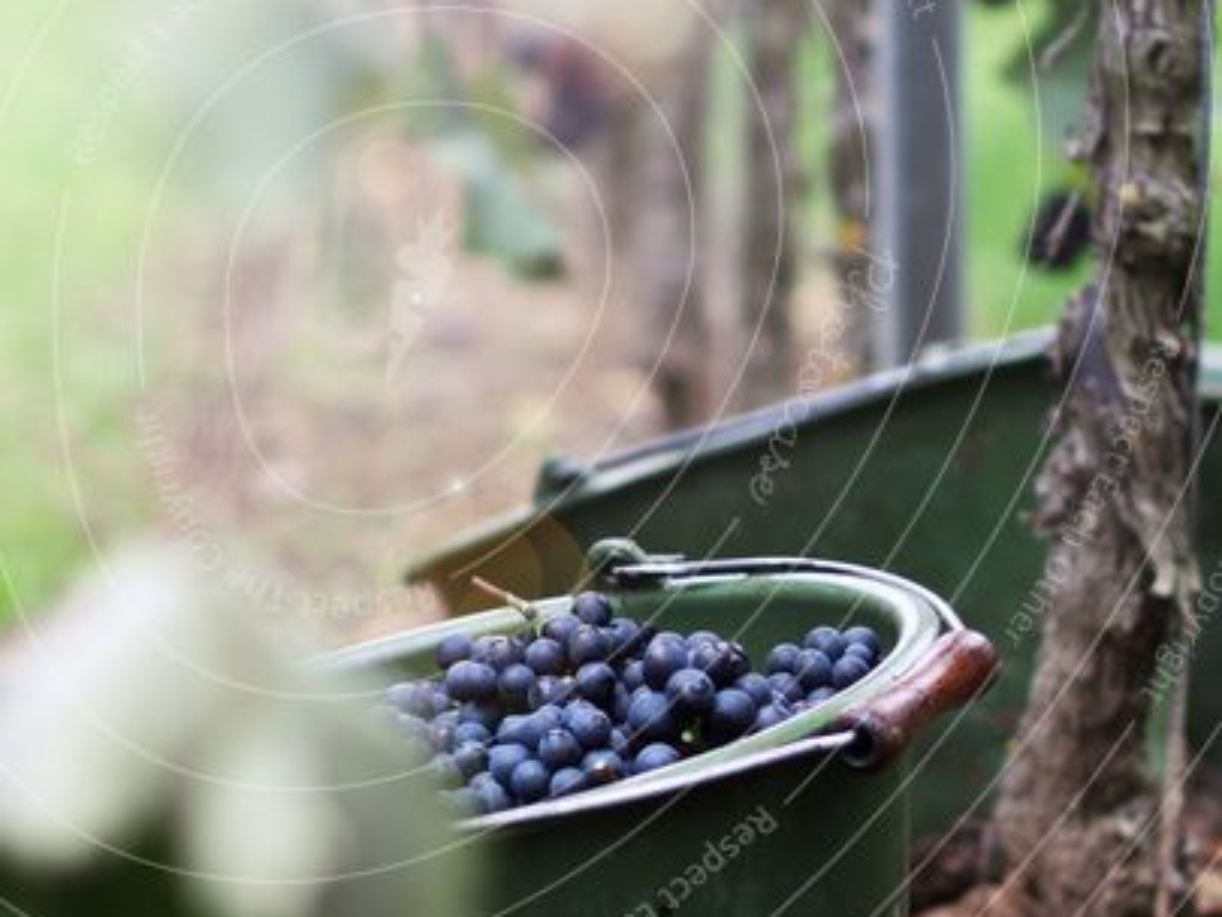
the bucket rim at (749, 746) distance from lens: 1.50 meters
depth to the surface at (1172, 897): 1.85 meters
the surface at (466, 785) depth (from camera): 1.54 meters
the surface at (1154, 306) depth estimate: 1.81 meters
the surface at (1163, 420) depth value: 1.81 meters
